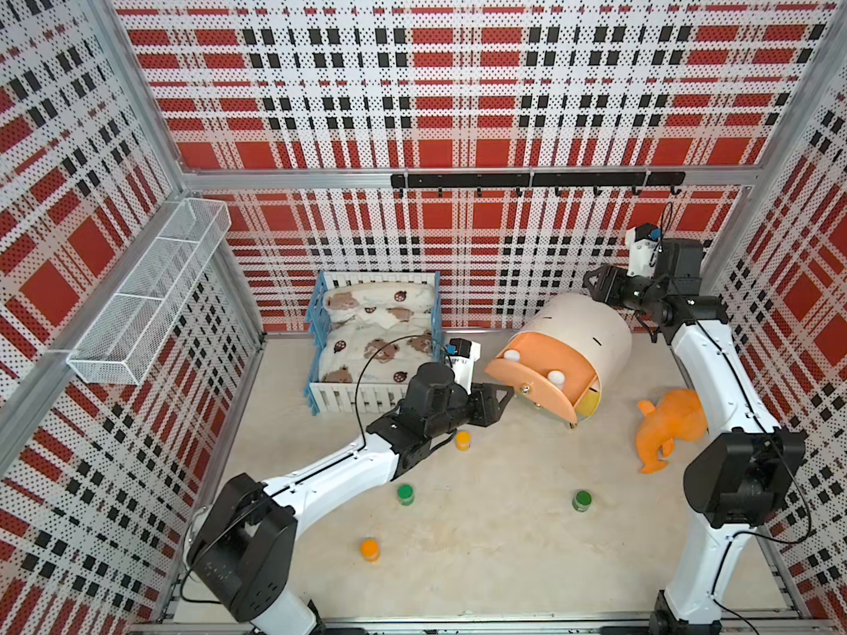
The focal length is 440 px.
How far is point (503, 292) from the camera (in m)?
1.201
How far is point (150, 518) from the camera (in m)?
0.831
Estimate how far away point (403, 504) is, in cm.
92.0
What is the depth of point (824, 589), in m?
0.795
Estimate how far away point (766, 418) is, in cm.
52.3
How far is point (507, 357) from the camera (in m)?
0.909
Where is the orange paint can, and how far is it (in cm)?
(369, 550), 83.4 cm
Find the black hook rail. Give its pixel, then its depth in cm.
(516, 180), 89.8 cm
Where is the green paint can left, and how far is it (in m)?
(405, 494), 0.901 m
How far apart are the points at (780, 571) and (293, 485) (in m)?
0.949
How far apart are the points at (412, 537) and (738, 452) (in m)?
0.599
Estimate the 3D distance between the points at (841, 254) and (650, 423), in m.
0.456
